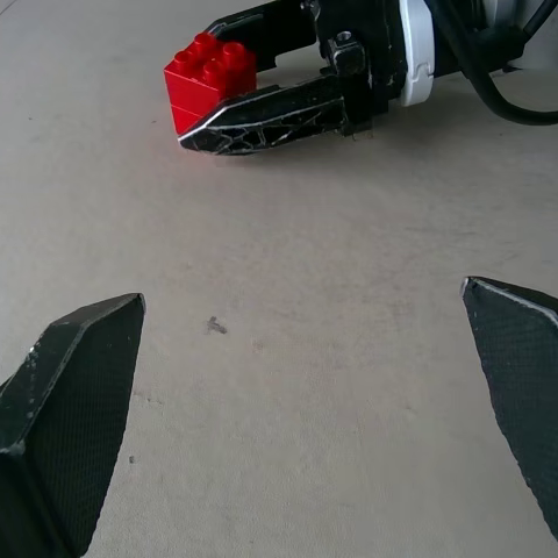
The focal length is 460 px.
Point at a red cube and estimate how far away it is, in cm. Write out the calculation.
Position in the image: (209, 72)
Edge pixels: (169, 96), (247, 49)
Size in the image = √((247 - 169)² + (96 - 49)²) = 91 px
Physical size ≈ 4.4 cm
Distance from the camera = focal length × physical size / size in the image = 460 × 4.4 / 91 = 22.2 cm
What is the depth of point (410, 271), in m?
0.188
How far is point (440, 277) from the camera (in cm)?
18.6
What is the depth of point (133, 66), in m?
0.287
